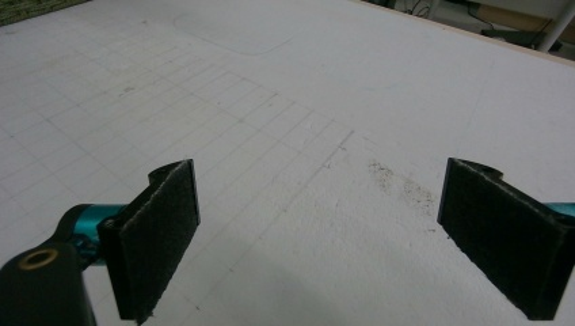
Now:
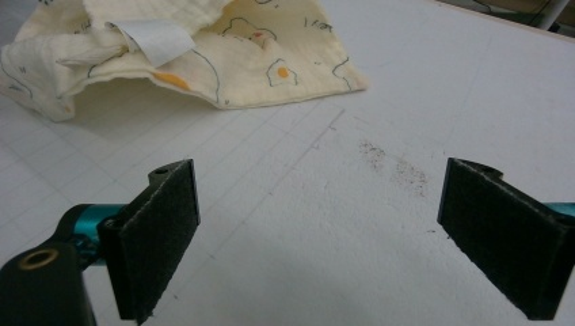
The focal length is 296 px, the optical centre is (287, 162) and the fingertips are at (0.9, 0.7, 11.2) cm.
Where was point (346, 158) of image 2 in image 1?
[356, 177]
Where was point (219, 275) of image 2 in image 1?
[237, 287]
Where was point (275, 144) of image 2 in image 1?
[289, 163]
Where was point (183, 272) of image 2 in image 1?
[204, 285]
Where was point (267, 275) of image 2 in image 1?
[283, 288]
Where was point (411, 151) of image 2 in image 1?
[418, 171]
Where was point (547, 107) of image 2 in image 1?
[548, 130]
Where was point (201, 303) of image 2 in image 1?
[221, 314]
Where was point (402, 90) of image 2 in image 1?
[408, 112]
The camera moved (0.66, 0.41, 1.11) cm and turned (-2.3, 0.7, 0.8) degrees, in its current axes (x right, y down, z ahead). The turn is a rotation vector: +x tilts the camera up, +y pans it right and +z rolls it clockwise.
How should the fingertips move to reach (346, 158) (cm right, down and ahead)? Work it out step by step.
Same point in image 1: (356, 177)
Lens distortion: small
Corrected for the turn = (356, 177) rotated by (2.3, -0.7, -0.8) degrees = (352, 164)
Disparity in x = 352 - 346 = 6 px, too small to triangulate
Depth ≈ 19.4 cm
Right of the camera = (x - centre x) · depth / focal length = (346 - 287) · 19.4 / 296 = 3.9 cm
Down from the camera = (y - centre y) · depth / focal length = (158 - 162) · 19.4 / 296 = -0.3 cm
From the fingertips = (right, down, depth) - fingertips = (3.9, -0.3, 19.4) - (0.9, 0.7, 11.2) = (3.0, -1.0, 8.2) cm
Is that point where the fingertips would close? no
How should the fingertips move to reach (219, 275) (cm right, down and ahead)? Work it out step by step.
Same point in image 1: (237, 287)
Lens distortion: small
Corrected for the turn = (237, 287) rotated by (2.3, -0.7, -0.8) degrees = (236, 274)
Disparity in x = 236 - 219 = 17 px
Pixels from centre = 236 - 287 = -51 px
Depth = (focal length · move right - pixels from centre · move ahead) / disparity = (296 · 0.66 - (-51) · 1.11) / 17 = (195.36 - (-56.61)) / 17 = 251.97 / 17 = 14.8 cm
Right of the camera = (x - centre x) · depth / focal length = (219 - 287) · 14.8 / 296 = -3.4 cm
Down from the camera = (y - centre y) · depth / focal length = (275 - 162) · 14.8 / 296 = 5.7 cm
From the fingertips = (right, down, depth) - fingertips = (-3.4, 5.7, 14.8) - (0.9, 0.7, 11.2) = (-4.3, 5.0, 3.6) cm
Is that point where the fingertips would close? no
